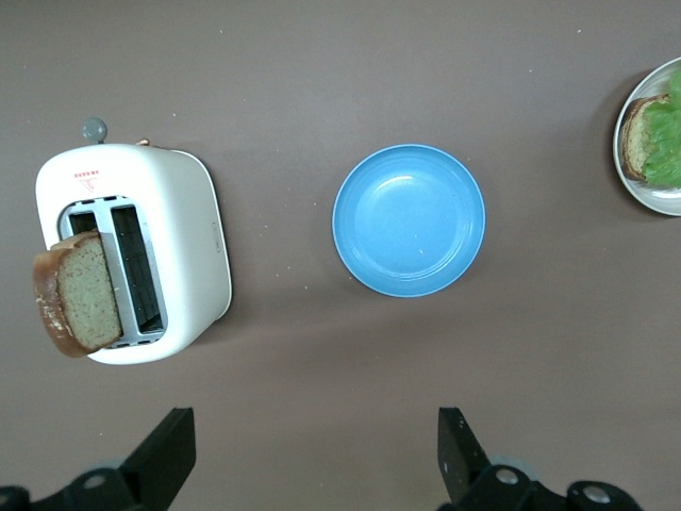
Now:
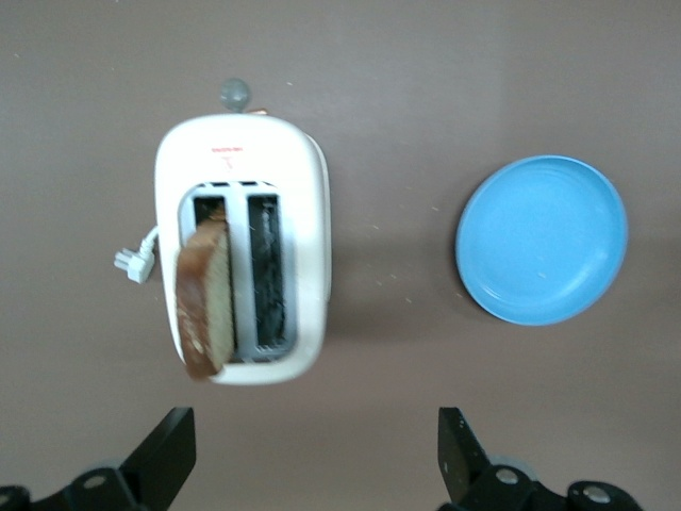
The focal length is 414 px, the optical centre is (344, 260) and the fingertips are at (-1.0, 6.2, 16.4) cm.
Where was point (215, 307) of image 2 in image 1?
[82, 297]
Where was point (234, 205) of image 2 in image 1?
[102, 217]
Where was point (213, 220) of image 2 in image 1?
[90, 231]
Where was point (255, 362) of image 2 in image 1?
[139, 343]
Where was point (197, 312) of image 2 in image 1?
[53, 299]
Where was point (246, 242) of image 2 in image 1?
[116, 245]
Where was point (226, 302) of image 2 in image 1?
[103, 295]
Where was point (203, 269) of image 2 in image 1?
[57, 266]
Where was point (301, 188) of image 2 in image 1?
[152, 198]
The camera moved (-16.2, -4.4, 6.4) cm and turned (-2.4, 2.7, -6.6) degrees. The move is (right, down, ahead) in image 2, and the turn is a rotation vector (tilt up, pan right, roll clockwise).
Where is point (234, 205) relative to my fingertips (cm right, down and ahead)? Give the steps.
Same point in image 1: (102, 217)
Lens distortion: small
Corrected for the turn = (102, 217) rotated by (2.4, -2.7, 6.6) degrees = (81, 168)
Shift in x = 81 − 234 = -153 px
Pixels from centre = 81 − 344 = -263 px
Depth = (focal length × move right − pixels from centre × move ahead) / shift = (414 × (-16.2) − (-263) × 6.4) / (-153) = (-6706.8 − (-1683.2)) / (-153) = -5023.6 / (-153) = 32.8 cm
Right of the camera = (x − centre x) × depth / focal length = (234 − 344) × 32.8 / 414 = -8.7 cm
Down from the camera = (y − centre y) × depth / focal length = (205 − 260) × 32.8 / 414 = -4.4 cm
From the fingertips = (right, down, depth) − fingertips = (-8.7, -4.4, 32.8) − (-1.0, 6.2, 16.4) = (-7.7, -10.6, 16.4) cm
If I closed now, would that point be between the fingertips? no
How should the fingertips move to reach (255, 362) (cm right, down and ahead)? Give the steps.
Same point in image 1: (139, 343)
Lens distortion: small
Corrected for the turn = (139, 343) rotated by (2.4, -2.7, 6.6) degrees = (108, 301)
Shift in x = 108 − 255 = -147 px
Pixels from centre = 108 − 344 = -236 px
Depth = (focal length × move right − pixels from centre × move ahead) / shift = (414 × (-16.2) − (-236) × 6.4) / (-147) = (-6706.8 − (-1510.4)) / (-147) = -5196.4 / (-147) = 35.3 cm
Right of the camera = (x − centre x) × depth / focal length = (255 − 344) × 35.3 / 414 = -7.6 cm
Down from the camera = (y − centre y) × depth / focal length = (362 − 260) × 35.3 / 414 = 8.7 cm
From the fingertips = (right, down, depth) − fingertips = (-7.6, 8.7, 35.3) − (-1.0, 6.2, 16.4) = (-6.6, 2.5, 18.9) cm
If I closed now, would that point be between the fingertips? no
